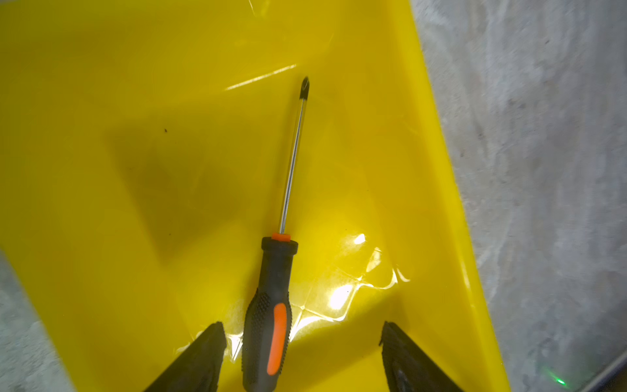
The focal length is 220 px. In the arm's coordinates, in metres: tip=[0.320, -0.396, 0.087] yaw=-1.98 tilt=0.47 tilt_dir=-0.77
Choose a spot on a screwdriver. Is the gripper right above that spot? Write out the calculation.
Screwdriver: at (268, 313)
Spot straight below the gripper: (291, 284)
Error right in the picture ≈ -0.015 m
Error up in the picture ≈ -0.014 m
Picture right, in the arm's axes = (cos(yaw), sin(yaw)) = (cos(-1.98), sin(-1.98)) = (-0.398, -0.917)
Picture up, in the arm's axes = (-sin(yaw), cos(yaw)) = (0.917, -0.398)
Move = error right · picture right + error up · picture up = -0.015 · (-0.398, -0.917) + (-0.014) · (0.917, -0.398) = (-0.007, 0.019) m
Target = tip + move = (0.320, -0.396) + (-0.007, 0.019) = (0.313, -0.377) m
Distance to move = √((-0.007)² + 0.019²) = 0.02025 m
Lined up (within 0.02 m)? 0.02025 ≥ 0.02, so no
